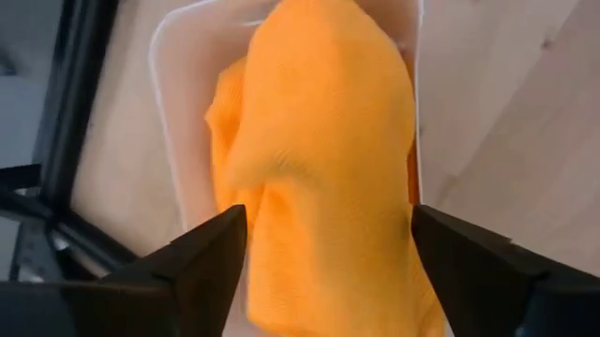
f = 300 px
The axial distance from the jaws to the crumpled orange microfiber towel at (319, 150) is 0.02m.
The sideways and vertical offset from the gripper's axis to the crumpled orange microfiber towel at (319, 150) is 0.00m left and 0.02m up.
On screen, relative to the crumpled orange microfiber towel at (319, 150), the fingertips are lower.
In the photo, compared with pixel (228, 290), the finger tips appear higher.
